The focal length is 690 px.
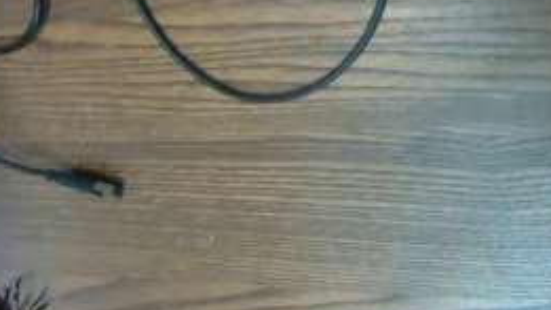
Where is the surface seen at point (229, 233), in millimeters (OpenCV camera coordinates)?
(-25, 44, 409)

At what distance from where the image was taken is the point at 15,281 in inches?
19.75

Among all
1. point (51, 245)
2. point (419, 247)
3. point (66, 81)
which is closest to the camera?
point (419, 247)

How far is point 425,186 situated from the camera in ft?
1.131

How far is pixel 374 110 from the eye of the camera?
1.117ft

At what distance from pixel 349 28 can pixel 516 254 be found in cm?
14.0

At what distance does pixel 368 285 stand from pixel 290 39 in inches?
5.59

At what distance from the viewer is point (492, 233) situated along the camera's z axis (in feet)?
1.110

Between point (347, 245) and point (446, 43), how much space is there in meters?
0.127

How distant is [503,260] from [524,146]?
0.063 metres

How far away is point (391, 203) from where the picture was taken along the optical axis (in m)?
0.356

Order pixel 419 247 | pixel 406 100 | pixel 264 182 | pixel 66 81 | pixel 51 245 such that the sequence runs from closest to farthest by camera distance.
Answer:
pixel 406 100
pixel 419 247
pixel 264 182
pixel 66 81
pixel 51 245

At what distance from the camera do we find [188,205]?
0.414 m

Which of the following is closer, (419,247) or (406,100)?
(406,100)

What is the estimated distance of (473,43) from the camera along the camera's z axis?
30.6 centimetres

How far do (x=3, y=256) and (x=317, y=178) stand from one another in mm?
246

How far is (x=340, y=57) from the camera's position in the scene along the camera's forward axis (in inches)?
13.28

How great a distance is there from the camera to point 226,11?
35.5cm

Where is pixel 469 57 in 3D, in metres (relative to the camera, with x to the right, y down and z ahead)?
(0.091, -0.045, 0.309)

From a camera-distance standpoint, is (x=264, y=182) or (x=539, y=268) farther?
(x=264, y=182)

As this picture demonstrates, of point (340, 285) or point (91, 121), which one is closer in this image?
point (340, 285)

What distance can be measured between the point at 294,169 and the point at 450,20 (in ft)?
0.393

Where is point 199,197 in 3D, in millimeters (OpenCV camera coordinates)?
(-42, 23, 408)
